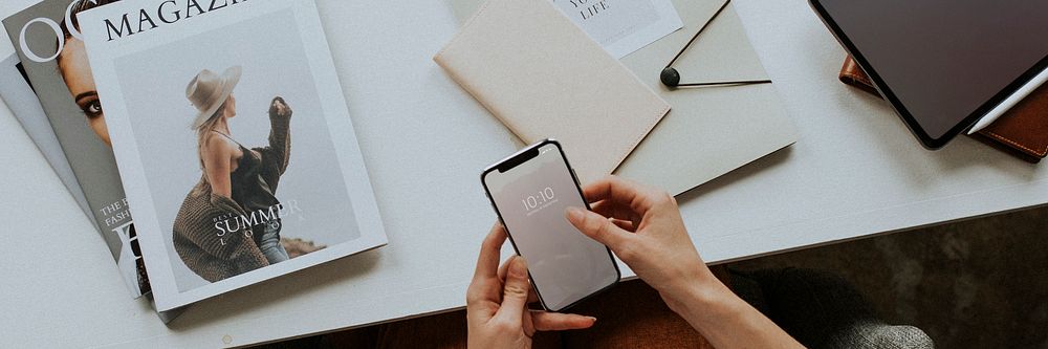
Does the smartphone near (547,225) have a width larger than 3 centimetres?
Yep.
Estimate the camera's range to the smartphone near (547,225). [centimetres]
79.1
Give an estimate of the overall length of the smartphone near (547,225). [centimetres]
13.3
